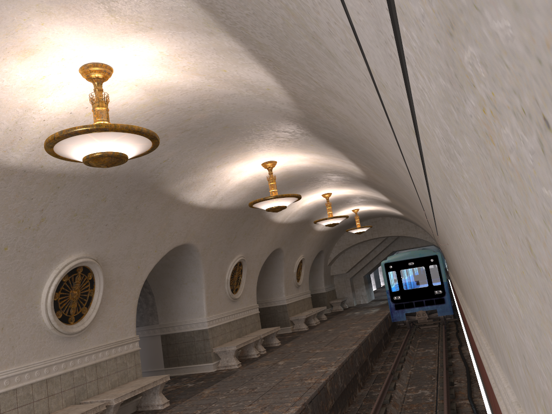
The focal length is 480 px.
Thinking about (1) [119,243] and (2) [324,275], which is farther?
(2) [324,275]

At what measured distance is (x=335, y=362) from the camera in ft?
31.9

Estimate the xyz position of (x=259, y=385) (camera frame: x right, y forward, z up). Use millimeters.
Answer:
(-307, 8652, -3234)

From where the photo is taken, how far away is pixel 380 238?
76.4 ft

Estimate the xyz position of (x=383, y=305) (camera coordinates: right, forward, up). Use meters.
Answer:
(4.81, 21.49, -4.45)

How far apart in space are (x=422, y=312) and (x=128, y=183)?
510 inches

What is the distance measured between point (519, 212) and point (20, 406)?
715cm

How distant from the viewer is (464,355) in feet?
43.6

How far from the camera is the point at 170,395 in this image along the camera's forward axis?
9011 millimetres

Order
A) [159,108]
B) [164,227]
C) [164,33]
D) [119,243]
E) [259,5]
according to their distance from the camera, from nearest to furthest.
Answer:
[259,5]
[164,33]
[159,108]
[119,243]
[164,227]

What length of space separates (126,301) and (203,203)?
92.6 inches

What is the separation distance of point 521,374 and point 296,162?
322 inches

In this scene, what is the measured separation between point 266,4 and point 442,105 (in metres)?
1.81

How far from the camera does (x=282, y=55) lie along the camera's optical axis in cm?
320

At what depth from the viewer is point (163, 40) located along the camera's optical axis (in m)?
3.96

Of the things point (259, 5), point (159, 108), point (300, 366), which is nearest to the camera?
point (259, 5)

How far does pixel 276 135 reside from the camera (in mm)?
7178

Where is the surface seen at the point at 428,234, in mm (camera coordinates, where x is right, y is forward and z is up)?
(6941, 21711, -1261)

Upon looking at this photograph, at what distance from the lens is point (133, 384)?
25.9ft

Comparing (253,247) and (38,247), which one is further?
(253,247)

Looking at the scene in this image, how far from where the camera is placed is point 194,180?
8.44 m

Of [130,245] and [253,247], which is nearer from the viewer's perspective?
[130,245]

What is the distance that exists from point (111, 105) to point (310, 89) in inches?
102
